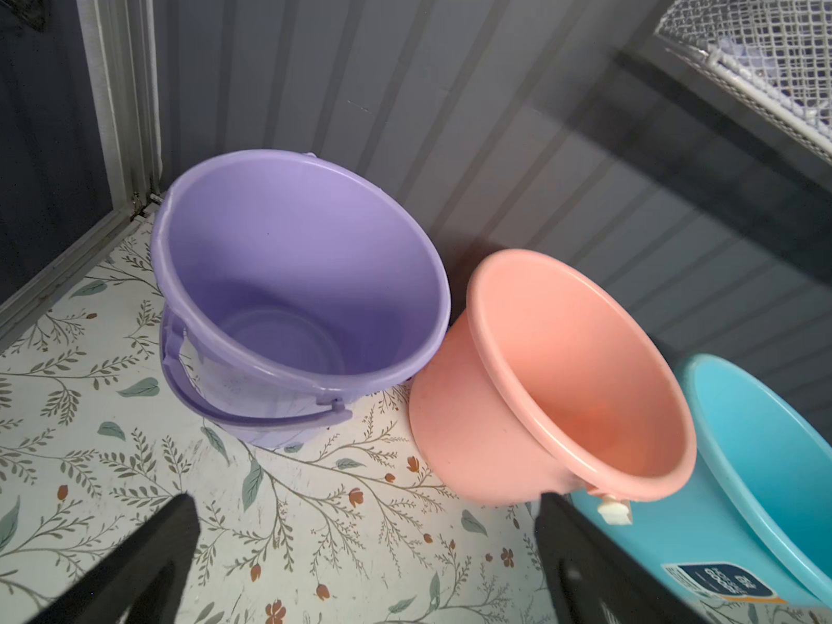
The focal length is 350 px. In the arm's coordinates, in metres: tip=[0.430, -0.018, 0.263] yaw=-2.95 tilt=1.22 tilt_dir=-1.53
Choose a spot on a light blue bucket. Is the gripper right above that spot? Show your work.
Light blue bucket: pixel (757, 534)
Spot straight below the gripper: (241, 594)
Offset right in the image: about 0.345 m
Offset up in the image: about 0.029 m
Image right, in the arm's axes = (cos(yaw), sin(yaw)) = (cos(-2.95), sin(-2.95)) = (-0.982, -0.190)
Image up, in the arm's axes = (-sin(yaw), cos(yaw)) = (0.190, -0.982)
Move = offset right * image right + offset up * image up = 0.345 * (-0.982, -0.190) + 0.029 * (0.190, -0.982) = (-0.333, -0.094) m
New position = tip + move = (0.430, -0.018) + (-0.333, -0.094) = (0.097, -0.112) m
Length of the move = sqrt((-0.333)^2 + (-0.094)^2) = 0.346 m
Lined up (within 0.02 m)? 0.346 >= 0.02, so no
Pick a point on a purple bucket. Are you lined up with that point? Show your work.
Purple bucket: pixel (303, 282)
Spot straight below the gripper: (241, 594)
Offset right in the image: about 0.002 m
Offset up in the image: about 0.251 m
Image right, in the arm's axes = (cos(yaw), sin(yaw)) = (cos(-2.95), sin(-2.95)) = (-0.982, -0.190)
Image up, in the arm's axes = (-sin(yaw), cos(yaw)) = (0.190, -0.982)
Move = offset right * image right + offset up * image up = 0.002 * (-0.982, -0.190) + 0.251 * (0.190, -0.982) = (0.046, -0.247) m
New position = tip + move = (0.430, -0.018) + (0.046, -0.247) = (0.476, -0.265) m
Length of the move = sqrt(0.046^2 + (-0.247)^2) = 0.251 m
Lined up (within 0.02 m)? 0.251 >= 0.02, so no
